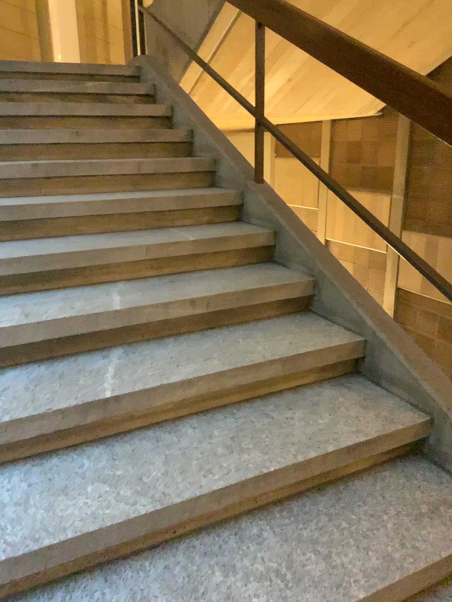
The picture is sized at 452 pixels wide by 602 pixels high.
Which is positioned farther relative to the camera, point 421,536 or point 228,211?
point 228,211

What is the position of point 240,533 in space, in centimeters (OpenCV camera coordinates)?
(4, 63, 132)

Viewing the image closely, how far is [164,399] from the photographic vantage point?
1.54 m

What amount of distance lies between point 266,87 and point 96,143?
67.3 inches

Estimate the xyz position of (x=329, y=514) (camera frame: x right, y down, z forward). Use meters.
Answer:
(0.29, 0.61, 1.39)

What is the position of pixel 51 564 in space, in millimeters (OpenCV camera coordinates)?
(-397, 620, 1149)

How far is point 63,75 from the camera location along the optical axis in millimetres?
3279

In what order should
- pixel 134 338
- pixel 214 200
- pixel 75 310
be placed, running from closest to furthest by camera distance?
1. pixel 75 310
2. pixel 134 338
3. pixel 214 200

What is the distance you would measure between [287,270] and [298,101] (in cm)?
258

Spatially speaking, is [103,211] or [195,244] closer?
[195,244]

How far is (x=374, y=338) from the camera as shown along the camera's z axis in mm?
1810

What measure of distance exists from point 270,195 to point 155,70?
5.57 ft

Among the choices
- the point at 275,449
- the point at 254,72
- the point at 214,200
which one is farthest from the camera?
the point at 254,72

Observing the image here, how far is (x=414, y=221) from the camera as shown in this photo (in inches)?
189

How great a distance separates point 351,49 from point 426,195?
129 inches

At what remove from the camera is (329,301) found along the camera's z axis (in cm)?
201

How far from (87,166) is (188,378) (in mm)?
1459

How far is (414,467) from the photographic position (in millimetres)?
1604

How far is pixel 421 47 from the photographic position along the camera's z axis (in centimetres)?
386

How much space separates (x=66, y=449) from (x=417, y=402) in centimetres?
111

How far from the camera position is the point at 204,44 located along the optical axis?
3.31 m

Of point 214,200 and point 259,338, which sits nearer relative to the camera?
point 259,338

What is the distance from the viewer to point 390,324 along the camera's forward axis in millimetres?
1845
